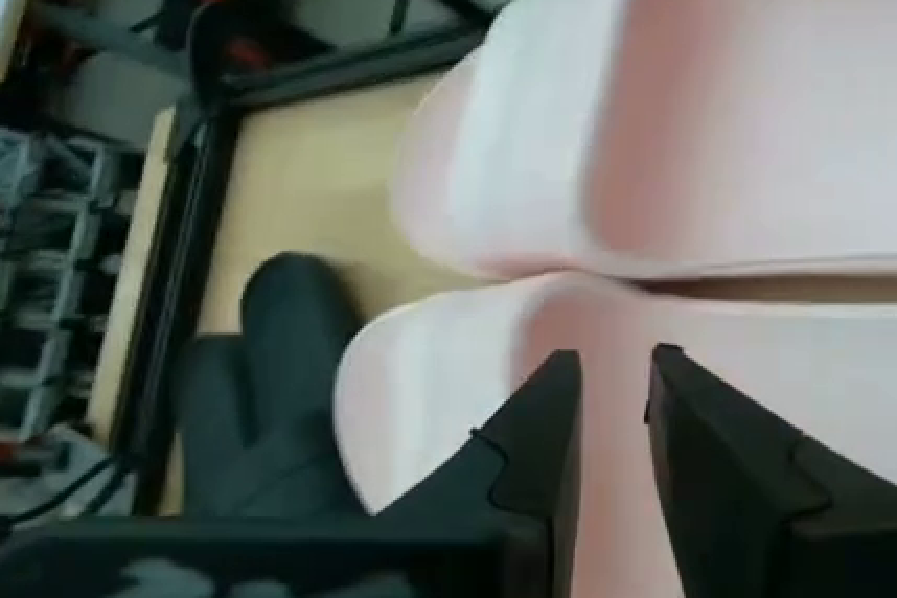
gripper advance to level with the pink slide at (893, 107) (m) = 0.060
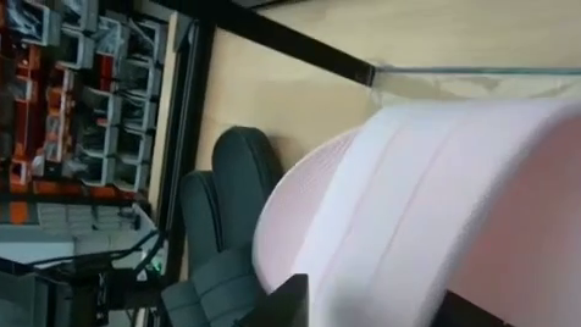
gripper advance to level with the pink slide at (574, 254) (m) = 0.022
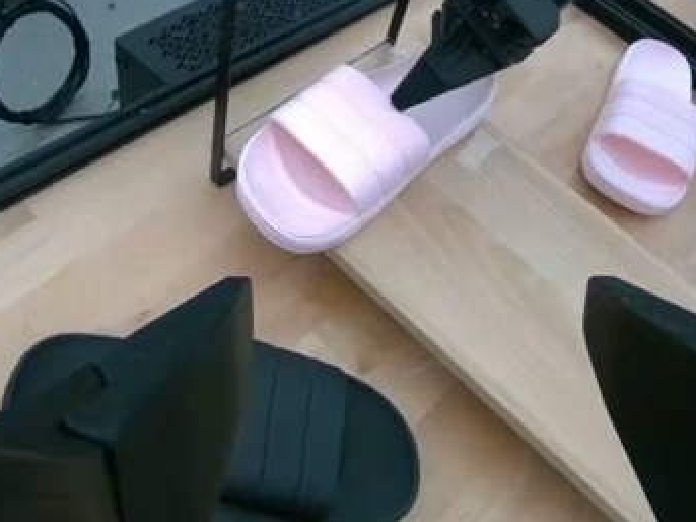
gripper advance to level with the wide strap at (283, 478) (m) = 0.179
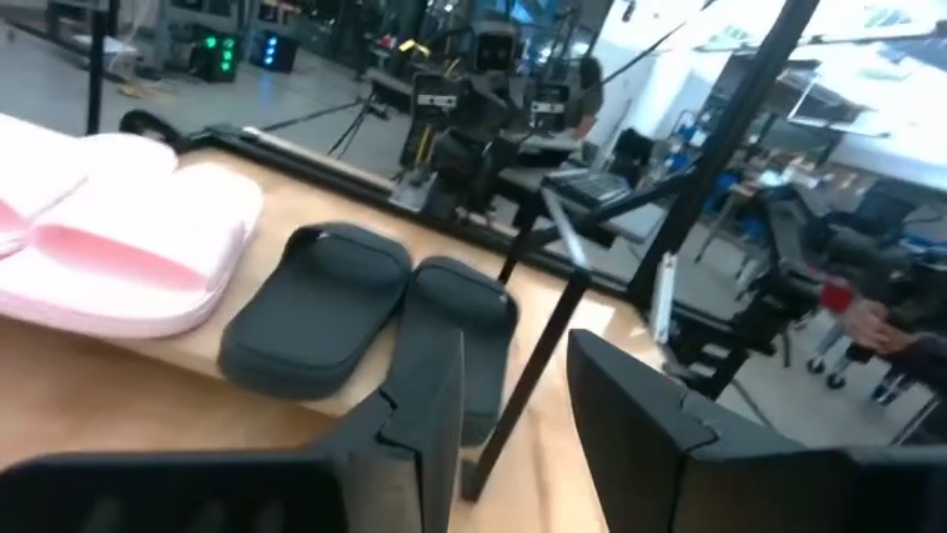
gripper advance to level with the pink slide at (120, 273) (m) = 0.155
